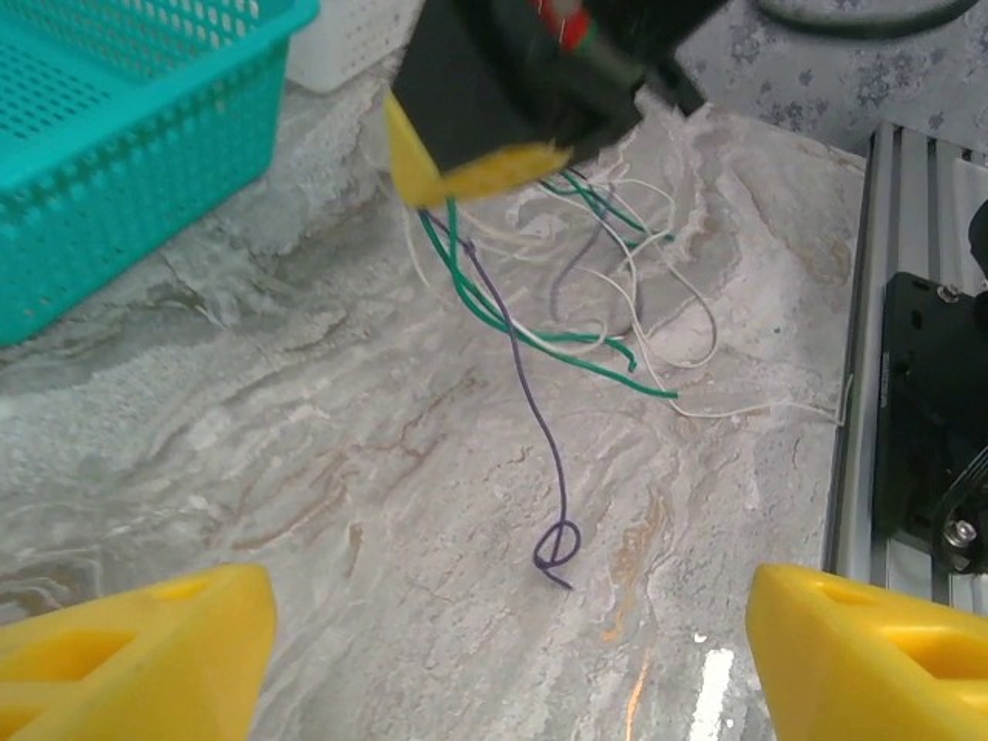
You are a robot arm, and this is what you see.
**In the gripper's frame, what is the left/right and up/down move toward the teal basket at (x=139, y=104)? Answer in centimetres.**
left by 15.5 centimetres / up by 6.5 centimetres

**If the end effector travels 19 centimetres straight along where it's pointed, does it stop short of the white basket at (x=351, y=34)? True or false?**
true

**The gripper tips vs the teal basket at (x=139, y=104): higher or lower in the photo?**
lower

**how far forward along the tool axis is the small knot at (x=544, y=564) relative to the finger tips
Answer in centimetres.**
roughly 13.5 centimetres

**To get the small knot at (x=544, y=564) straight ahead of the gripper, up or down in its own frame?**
down

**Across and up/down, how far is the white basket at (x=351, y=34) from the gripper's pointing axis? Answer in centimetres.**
left by 10.9 centimetres / up by 10.3 centimetres

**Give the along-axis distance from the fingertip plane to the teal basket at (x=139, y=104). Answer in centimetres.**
roughly 20.3 centimetres

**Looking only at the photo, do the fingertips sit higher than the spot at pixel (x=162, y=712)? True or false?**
true

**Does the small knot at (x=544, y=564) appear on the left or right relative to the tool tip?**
right

